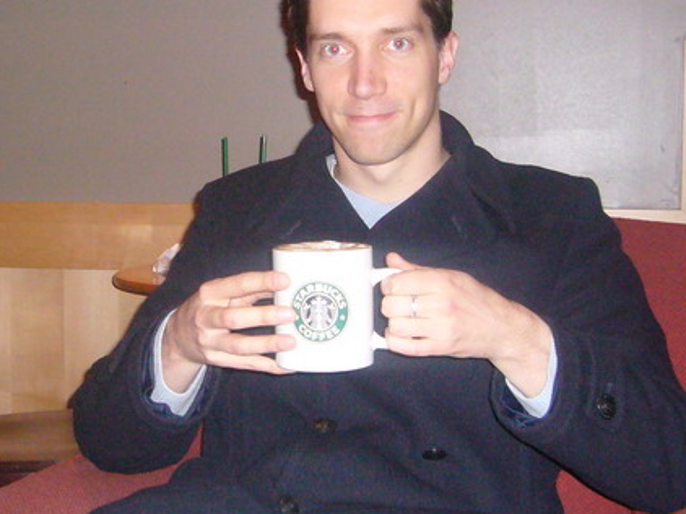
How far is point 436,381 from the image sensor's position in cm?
134

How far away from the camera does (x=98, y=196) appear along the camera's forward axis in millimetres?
2882

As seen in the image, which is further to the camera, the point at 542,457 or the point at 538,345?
the point at 542,457

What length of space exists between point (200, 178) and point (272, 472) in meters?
1.62

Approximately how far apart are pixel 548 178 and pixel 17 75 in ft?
5.93

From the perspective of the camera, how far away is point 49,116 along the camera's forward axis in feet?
9.44

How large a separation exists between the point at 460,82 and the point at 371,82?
4.56ft

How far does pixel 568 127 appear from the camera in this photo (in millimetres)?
2761

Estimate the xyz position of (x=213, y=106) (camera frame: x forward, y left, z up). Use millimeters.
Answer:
(2832, 335, 387)

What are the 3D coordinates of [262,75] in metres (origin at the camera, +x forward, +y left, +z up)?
(2.81, 0.21, 0.46)

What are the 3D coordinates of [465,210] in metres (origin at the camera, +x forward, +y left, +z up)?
(1.44, -0.16, 0.06)

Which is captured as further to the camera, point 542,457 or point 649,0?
point 649,0

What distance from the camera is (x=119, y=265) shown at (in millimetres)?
2861

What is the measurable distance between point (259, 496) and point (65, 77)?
185 centimetres

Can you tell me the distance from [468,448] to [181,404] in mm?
353

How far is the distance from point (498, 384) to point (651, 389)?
0.18 meters

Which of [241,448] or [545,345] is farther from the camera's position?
[241,448]

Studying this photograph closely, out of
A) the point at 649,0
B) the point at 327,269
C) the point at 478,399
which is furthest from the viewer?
the point at 649,0

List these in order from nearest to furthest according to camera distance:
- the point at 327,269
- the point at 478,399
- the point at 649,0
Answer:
the point at 327,269 → the point at 478,399 → the point at 649,0

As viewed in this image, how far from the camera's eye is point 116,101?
2858 mm

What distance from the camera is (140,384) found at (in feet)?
4.32

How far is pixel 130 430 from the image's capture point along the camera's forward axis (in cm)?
134

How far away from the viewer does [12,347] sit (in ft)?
9.58
